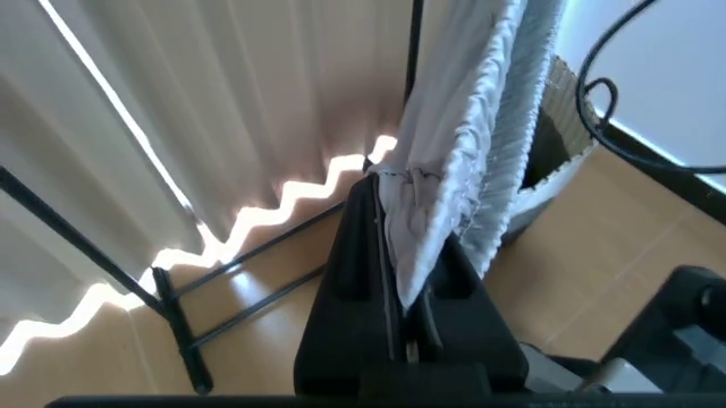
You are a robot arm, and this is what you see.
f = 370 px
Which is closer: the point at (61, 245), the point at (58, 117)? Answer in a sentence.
When the point at (61, 245) and the point at (58, 117) are compared by distance to the camera, the closer is the point at (58, 117).
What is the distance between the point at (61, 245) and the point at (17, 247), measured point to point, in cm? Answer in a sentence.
The vector from the point at (61, 245) to the point at (17, 247) has a length of 7.7cm.
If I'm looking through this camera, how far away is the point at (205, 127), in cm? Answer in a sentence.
Seen from the camera, the point at (205, 127) lies at a depth of 84.9cm.
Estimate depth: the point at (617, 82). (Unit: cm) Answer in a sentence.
The point at (617, 82) appears at a camera distance of 127.9cm.
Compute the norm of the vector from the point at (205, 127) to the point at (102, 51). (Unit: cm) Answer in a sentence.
Taking depth into account, the point at (205, 127) and the point at (102, 51) are 25.8cm apart.
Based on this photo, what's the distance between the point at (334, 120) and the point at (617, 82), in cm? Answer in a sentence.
The point at (617, 82) lies at a distance from the point at (334, 120) of about 101.1cm.
